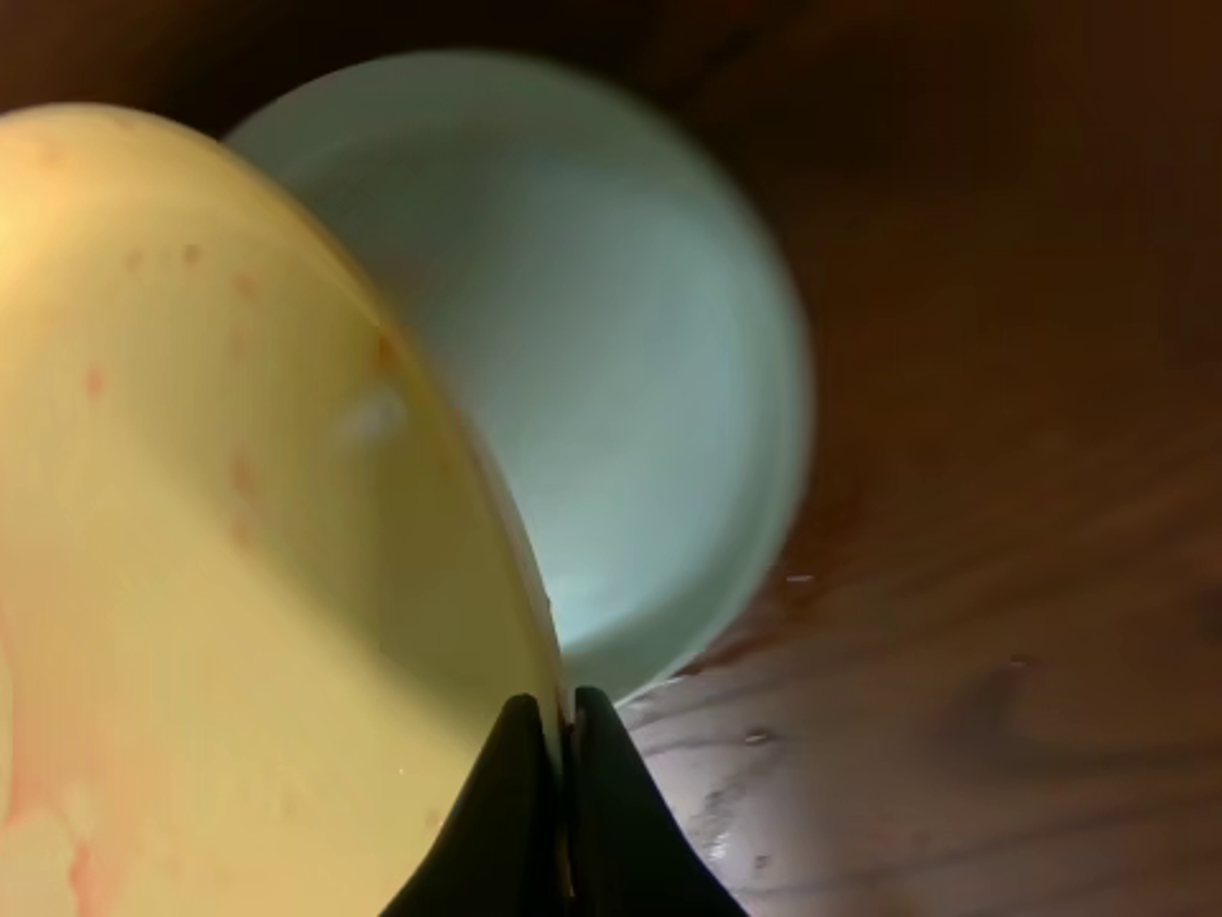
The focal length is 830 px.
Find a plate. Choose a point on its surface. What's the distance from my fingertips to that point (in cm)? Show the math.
Where the fingertips would meet: pixel (533, 758), depth ~ 9.5 cm
Plate: pixel (561, 245), depth ~ 23.0 cm
Ahead = object depth - fingertip depth = 23.0 - 9.5 = 13.5 cm
Right of the fingertips ~ 0.8 cm
Down from the fingertips ~ -9.3 cm
Straight-line distance = sqrt(ahead**2 + right**2 + down**2) = sqrt(13.5**2 + 0.8**2 + (-9.3)**2) = 16.4 cm
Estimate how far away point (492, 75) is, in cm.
21.5
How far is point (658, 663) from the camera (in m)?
0.24
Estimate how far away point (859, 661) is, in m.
0.25
